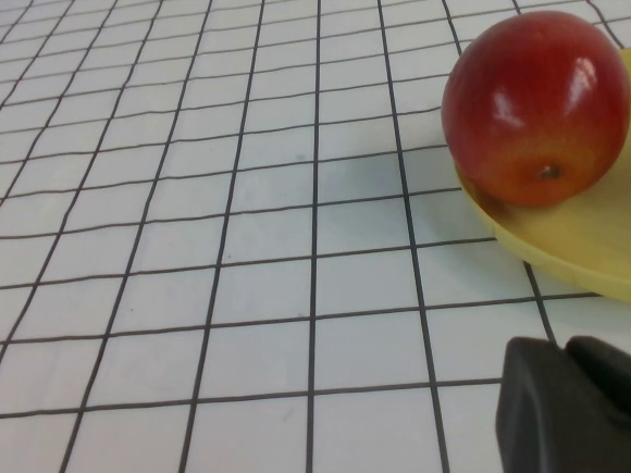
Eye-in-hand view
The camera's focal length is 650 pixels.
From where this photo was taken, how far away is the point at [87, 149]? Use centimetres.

43.6 centimetres.

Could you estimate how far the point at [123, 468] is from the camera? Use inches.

9.9 inches.

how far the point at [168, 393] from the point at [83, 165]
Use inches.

8.0 inches.

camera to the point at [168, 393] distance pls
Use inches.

10.8 inches.

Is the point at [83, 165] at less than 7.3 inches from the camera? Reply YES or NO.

NO.

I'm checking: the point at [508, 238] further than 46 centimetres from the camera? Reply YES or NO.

NO.

